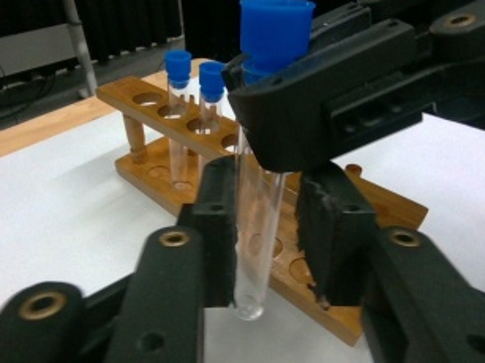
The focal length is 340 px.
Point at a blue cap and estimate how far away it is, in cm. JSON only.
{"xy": [212, 84], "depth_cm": 19.4}
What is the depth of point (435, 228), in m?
0.266
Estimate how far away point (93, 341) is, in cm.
6.3
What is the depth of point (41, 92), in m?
1.885
